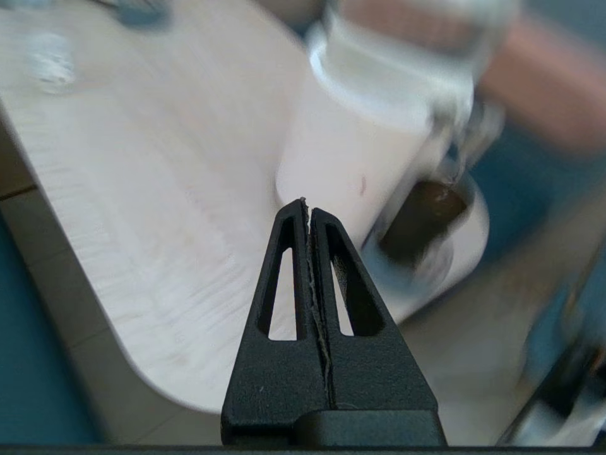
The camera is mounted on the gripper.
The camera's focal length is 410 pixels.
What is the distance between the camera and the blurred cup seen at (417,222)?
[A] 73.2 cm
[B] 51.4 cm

[B] 51.4 cm

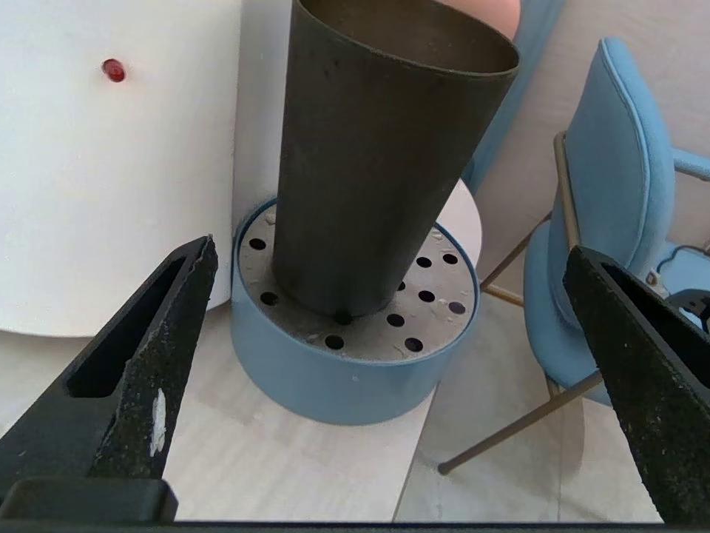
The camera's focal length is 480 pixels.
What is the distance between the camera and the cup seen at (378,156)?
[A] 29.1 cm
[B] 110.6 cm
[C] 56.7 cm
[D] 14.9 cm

[D] 14.9 cm

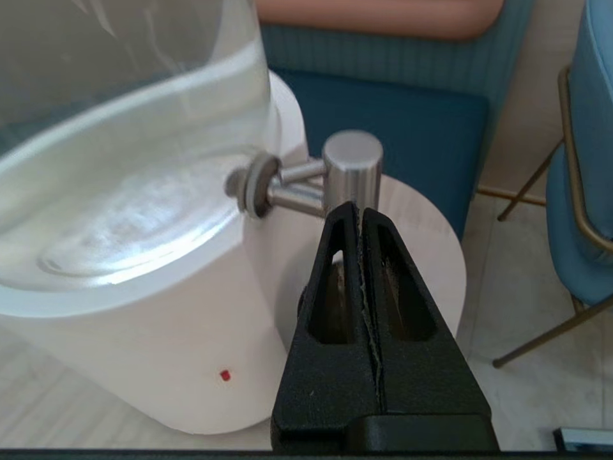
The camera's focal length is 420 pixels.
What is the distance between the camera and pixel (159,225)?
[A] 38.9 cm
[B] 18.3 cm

[B] 18.3 cm

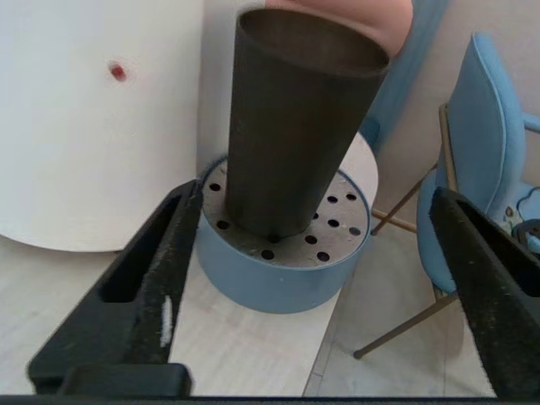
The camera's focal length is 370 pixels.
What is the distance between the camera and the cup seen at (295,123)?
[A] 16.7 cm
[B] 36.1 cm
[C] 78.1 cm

[A] 16.7 cm

